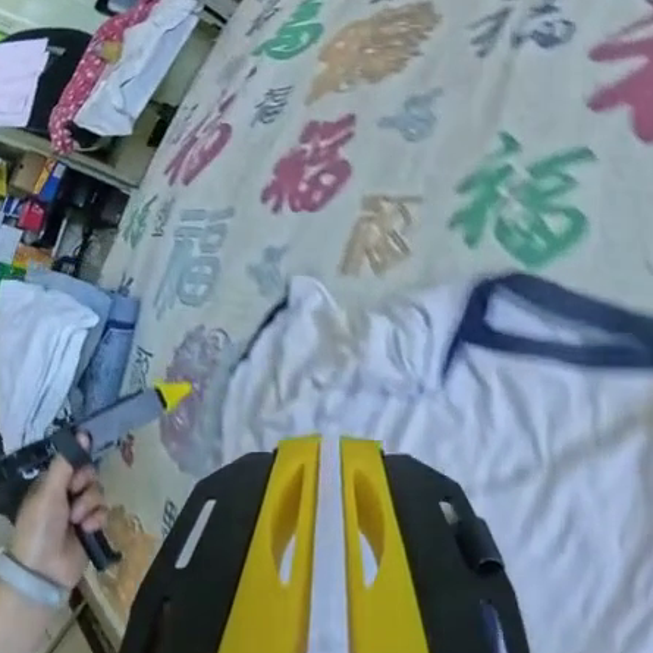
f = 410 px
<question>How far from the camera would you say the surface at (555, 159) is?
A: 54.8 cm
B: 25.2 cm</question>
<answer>B</answer>
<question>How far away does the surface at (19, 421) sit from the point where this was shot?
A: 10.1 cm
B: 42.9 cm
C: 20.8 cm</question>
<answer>B</answer>
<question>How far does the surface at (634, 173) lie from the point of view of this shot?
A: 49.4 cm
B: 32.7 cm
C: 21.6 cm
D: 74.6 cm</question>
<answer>C</answer>
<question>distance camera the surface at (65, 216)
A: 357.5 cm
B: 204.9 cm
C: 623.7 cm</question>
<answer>B</answer>
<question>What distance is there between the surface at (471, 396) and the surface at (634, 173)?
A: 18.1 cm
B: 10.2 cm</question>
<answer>A</answer>
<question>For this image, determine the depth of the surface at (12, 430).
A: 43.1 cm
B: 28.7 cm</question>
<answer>A</answer>
